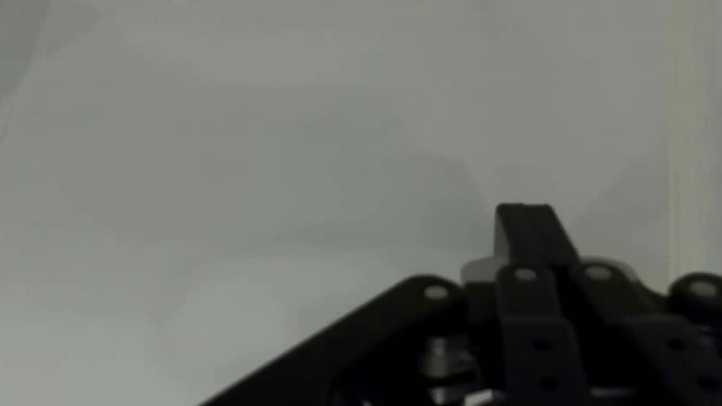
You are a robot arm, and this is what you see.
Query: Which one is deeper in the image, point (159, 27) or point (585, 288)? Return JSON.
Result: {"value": "point (159, 27)"}
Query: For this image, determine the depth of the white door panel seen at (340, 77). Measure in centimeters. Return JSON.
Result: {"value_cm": 25.1}
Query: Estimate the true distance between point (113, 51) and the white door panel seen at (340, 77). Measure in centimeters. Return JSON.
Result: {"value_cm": 8.7}
